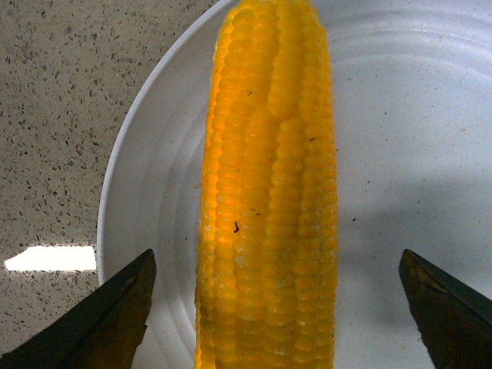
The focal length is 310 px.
In this image, how far are the gripper's fingertips from the corn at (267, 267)?
Answer:
1.6 centimeters
